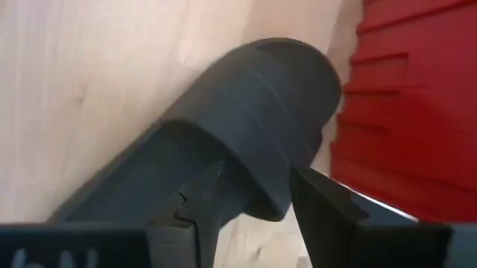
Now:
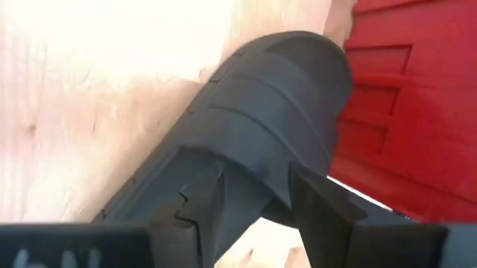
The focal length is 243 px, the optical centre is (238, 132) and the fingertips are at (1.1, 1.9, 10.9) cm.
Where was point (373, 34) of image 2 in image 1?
[375, 48]
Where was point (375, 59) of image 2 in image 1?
[376, 69]
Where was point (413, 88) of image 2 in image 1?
[411, 91]
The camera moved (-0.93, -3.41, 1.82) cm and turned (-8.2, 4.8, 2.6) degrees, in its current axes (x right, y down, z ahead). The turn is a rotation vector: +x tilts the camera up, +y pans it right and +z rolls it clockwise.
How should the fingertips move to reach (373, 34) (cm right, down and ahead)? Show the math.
Match in image 1: (375, 48)
Lens distortion: small
Without the rotation = (375, 48) rotated by (8.2, -4.8, -2.6) degrees = (352, 5)
Disparity in y = 5 - 34 = -29 px
Pixels from centre = 5 - 132 = -127 px
Depth = (focal length * move down - pixels from centre * move ahead) / disparity = (243 * (-3.41) - (-127) * 1.82) / (-29) = (-828.63 - (-231.14)) / (-29) = -597.49 / (-29) = 20.6 cm
Right of the camera ~ 11.6 cm
Down from the camera ~ -8.4 cm
Offset = (right, down, depth) - fingertips = (11.6, -8.4, 20.6) - (1.1, 1.9, 10.9) = (10.5, -10.3, 9.7) cm
Between the fingers? no
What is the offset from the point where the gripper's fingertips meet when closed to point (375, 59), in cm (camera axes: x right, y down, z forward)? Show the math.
Match in image 1: (376, 69)
Lens distortion: small
Without the rotation = (376, 69) rotated by (8.2, -4.8, -2.6) degrees = (353, 28)
Disparity in y = 28 - 59 = -31 px
Pixels from centre = 28 - 132 = -104 px
Depth = (focal length * move down - pixels from centre * move ahead) / disparity = (243 * (-3.41) - (-104) * 1.82) / (-31) = (-828.63 - (-189.28)) / (-31) = -639.35 / (-31) = 20.6 cm
Right of the camera = (x - centre x) * depth / focal length = (375 - 238) * 20.6 / 243 = 11.6 cm
Down from the camera = (y - centre y) * depth / focal length = (59 - 132) * 20.6 / 243 = -6.2 cm
Offset = (right, down, depth) - fingertips = (11.6, -6.2, 20.6) - (1.1, 1.9, 10.9) = (10.5, -8.1, 9.7) cm
Between the fingers? no
